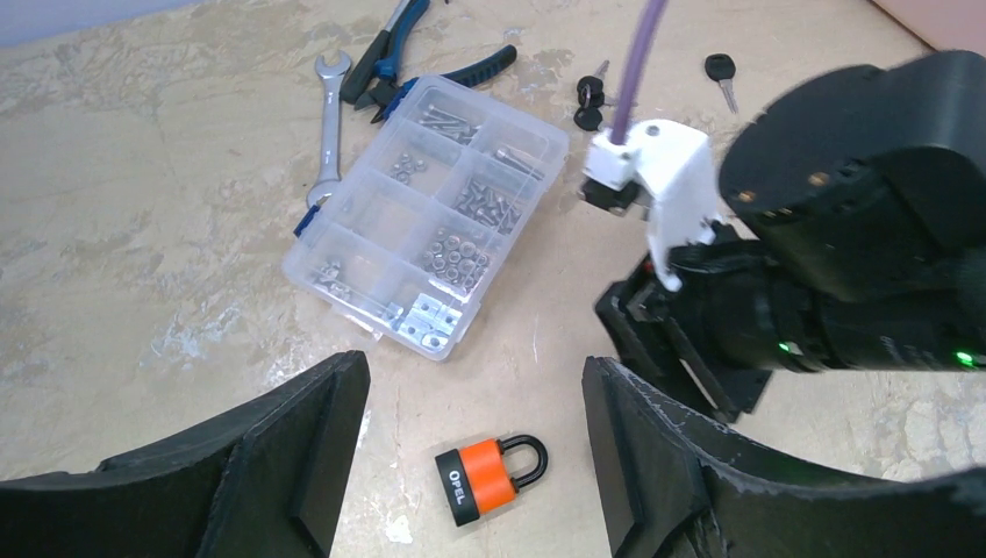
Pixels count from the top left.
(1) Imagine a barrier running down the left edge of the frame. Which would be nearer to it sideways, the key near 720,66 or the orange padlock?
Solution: the orange padlock
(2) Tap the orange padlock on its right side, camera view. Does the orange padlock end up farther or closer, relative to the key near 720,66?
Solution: farther
